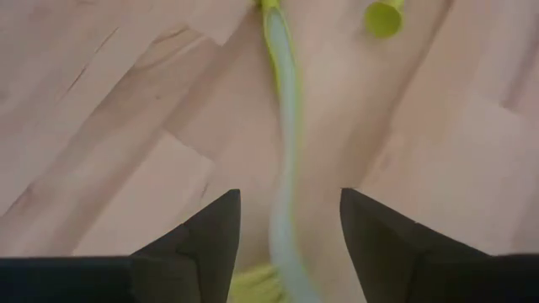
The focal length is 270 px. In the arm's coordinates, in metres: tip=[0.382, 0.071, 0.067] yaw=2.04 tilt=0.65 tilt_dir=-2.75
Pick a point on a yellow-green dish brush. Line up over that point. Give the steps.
Yellow-green dish brush: pixel (275, 283)
Going straight down, the gripper lands at: (275, 212)
Gap right in the picture ~ -0.002 m
Gap up in the picture ~ -0.039 m
Picture right, in the arm's axes = (cos(yaw), sin(yaw)) = (cos(2.04), sin(2.04)) = (-0.452, 0.892)
Picture up, in the arm's axes = (-sin(yaw), cos(yaw)) = (-0.892, -0.452)
Move = gap right * picture right + gap up * picture up = -0.002 * (-0.452, 0.892) + (-0.039) * (-0.892, -0.452) = (0.036, 0.016) m
Target = tip + move = (0.382, 0.071) + (0.036, 0.016) = (0.418, 0.087) m
Distance to move = sqrt(0.036**2 + 0.016**2) = 0.039 m
Already lined up (within 0.02 m)? 0.039 >= 0.02, so no
